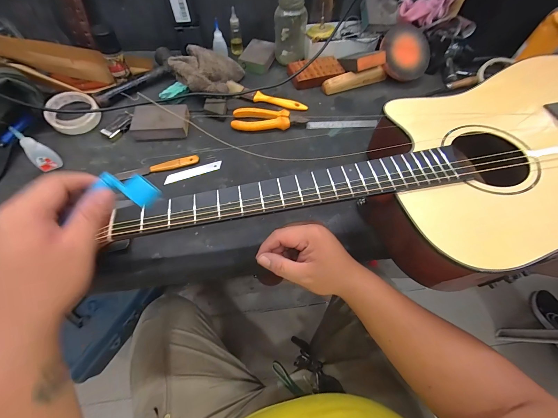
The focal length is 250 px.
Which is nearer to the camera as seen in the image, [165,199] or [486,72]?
[165,199]

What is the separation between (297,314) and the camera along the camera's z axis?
1016 millimetres

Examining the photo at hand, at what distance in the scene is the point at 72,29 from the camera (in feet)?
1.755

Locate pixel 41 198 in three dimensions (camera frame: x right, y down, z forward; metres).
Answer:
(-0.197, -0.009, 0.211)

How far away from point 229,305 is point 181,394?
2.001 feet

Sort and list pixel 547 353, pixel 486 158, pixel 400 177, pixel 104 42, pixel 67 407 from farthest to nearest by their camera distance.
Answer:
pixel 547 353 → pixel 104 42 → pixel 486 158 → pixel 400 177 → pixel 67 407

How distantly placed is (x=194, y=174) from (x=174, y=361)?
0.341 meters

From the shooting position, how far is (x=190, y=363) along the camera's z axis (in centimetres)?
46.2

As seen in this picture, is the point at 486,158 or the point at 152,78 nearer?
the point at 486,158

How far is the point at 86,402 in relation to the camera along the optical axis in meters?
0.682

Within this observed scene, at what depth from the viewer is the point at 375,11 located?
588 millimetres

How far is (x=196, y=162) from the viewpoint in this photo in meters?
0.468

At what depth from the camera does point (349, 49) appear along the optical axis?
0.607 m

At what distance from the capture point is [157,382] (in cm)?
42.8

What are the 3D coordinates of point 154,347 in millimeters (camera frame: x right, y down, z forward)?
(-230, 257, 469)

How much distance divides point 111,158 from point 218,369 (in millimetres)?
443

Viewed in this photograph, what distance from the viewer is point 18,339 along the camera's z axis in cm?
19.6

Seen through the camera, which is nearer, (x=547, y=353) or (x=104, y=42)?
(x=104, y=42)

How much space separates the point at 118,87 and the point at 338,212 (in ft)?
1.700

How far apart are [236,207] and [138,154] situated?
0.924 ft

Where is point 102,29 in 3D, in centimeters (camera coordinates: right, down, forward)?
(-35.5, -36.2, 51.1)

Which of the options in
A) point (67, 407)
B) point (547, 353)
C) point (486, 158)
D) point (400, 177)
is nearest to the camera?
point (67, 407)

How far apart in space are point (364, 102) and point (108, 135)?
538 millimetres
